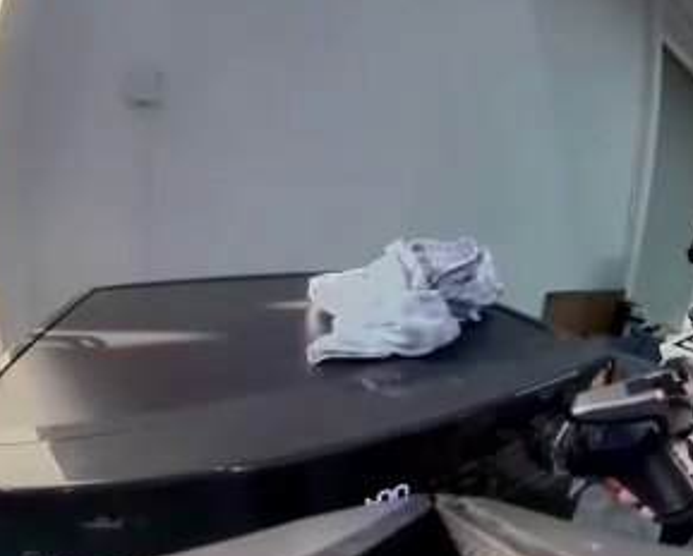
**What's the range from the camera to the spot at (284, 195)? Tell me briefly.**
About 888 millimetres.

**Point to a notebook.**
No notebook in view, so I can't say.

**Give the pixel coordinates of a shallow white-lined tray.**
I'd need a view that shows the shallow white-lined tray, and this one doesn't.

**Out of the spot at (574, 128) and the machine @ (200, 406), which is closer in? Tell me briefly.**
The machine @ (200, 406), by the look of it.

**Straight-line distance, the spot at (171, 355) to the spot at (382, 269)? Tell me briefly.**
Estimated: 214 millimetres.

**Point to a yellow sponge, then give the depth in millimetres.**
This image doesn't seem to have a yellow sponge in it.

